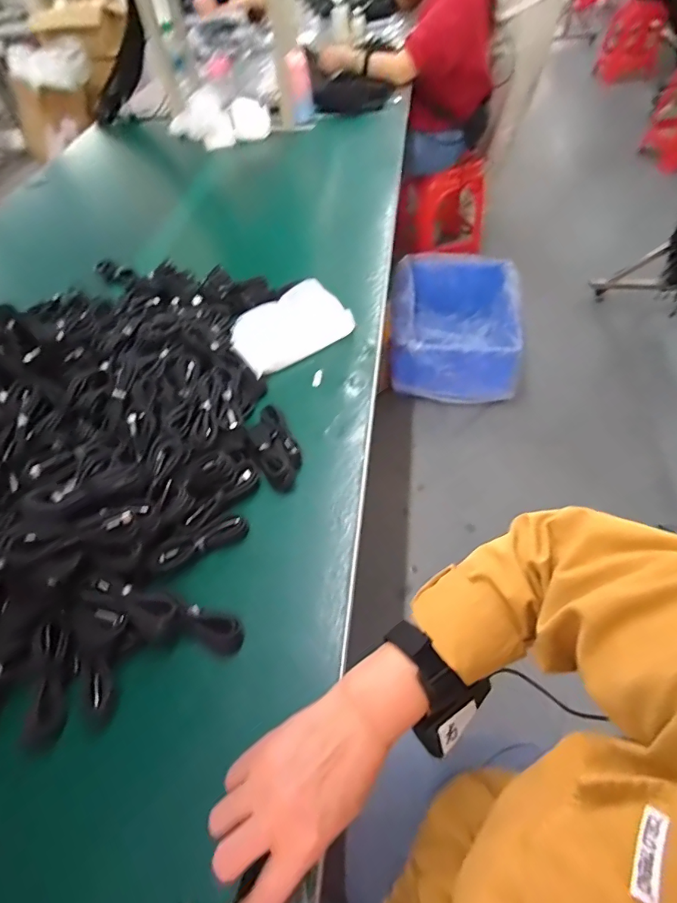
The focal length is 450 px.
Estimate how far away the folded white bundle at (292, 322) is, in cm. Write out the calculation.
Edge pixels: (239, 355), (339, 300)
Physical size ≈ 18.1 cm
Size in the image = √((339 − 239)² + (355 − 300)²) = 114 px
Distance = focal length × physical size ÷ size in the image = 450 × 18.1 ÷ 114 = 71.4 cm
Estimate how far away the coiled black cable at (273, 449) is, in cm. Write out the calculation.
Edge pixels: (252, 423), (294, 487)
Physical size ≈ 10.0 cm
Size in the image = √((294 − 252)² + (487 − 423)²) = 77 px
Distance = focal length × physical size ÷ size in the image = 450 × 10.0 ÷ 77 = 58.4 cm
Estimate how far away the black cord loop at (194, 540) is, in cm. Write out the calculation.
Edge pixels: (151, 562), (246, 519)
Physical size ≈ 11.7 cm
Size in the image = √((246 − 151)² + (562 − 519)²) = 104 px
Distance = focal length × physical size ÷ size in the image = 450 × 11.7 ÷ 104 = 50.6 cm
